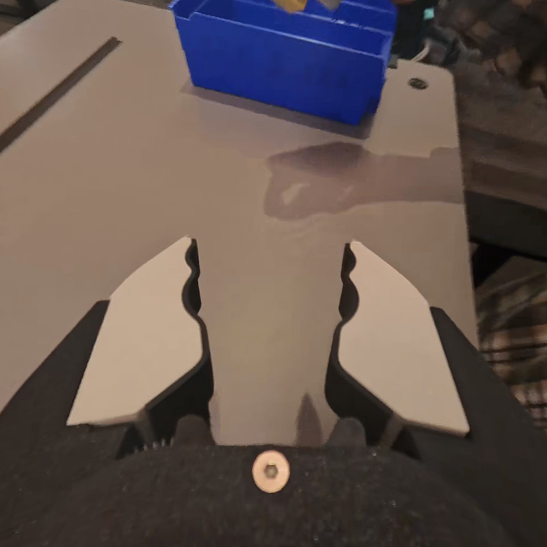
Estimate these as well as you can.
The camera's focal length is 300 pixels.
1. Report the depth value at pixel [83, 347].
Close to 7.5 centimetres.
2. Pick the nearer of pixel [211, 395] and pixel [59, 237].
It's pixel [211, 395].
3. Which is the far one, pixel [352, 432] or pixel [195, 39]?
That would be pixel [195, 39].
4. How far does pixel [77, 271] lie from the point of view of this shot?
The camera is 30.1 centimetres from pixel [77, 271].
